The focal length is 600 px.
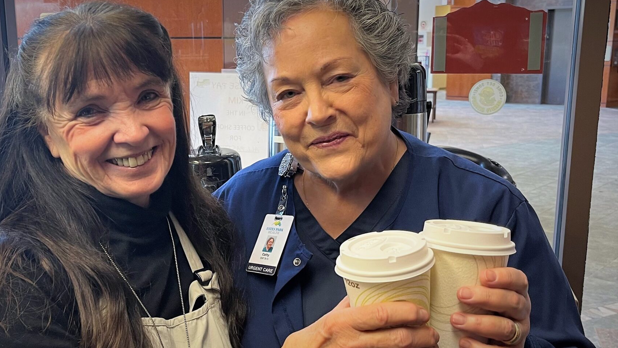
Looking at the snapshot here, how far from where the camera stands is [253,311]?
1.39 metres

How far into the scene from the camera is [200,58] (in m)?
3.40

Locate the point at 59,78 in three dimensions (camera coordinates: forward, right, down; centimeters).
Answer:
(113, -48, -18)

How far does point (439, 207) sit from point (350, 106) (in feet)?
1.02

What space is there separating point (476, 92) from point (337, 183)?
1.43m

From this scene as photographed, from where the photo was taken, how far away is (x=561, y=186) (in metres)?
2.53

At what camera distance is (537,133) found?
133 inches

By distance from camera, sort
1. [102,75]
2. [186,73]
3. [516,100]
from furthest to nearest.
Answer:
[186,73] > [516,100] > [102,75]

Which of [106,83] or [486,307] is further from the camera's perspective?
[106,83]

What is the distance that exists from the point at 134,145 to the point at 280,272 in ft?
1.48

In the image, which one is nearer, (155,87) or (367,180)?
(155,87)

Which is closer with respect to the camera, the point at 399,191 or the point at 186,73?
the point at 399,191

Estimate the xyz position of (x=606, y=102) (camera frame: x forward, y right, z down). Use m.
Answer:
(14.47, 6.79, -1.63)

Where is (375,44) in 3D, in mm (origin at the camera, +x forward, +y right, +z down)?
(1433, 153, -302)

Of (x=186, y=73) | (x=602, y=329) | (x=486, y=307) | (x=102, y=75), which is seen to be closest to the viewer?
(x=486, y=307)

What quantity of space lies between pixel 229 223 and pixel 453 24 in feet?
5.14

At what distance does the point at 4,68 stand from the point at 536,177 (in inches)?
226

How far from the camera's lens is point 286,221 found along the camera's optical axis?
57.8 inches

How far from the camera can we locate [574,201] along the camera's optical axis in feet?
8.04

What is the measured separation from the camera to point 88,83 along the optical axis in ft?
3.72

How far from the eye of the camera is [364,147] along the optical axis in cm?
142

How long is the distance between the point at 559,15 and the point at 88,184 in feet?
6.49

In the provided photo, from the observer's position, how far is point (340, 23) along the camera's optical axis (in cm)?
142
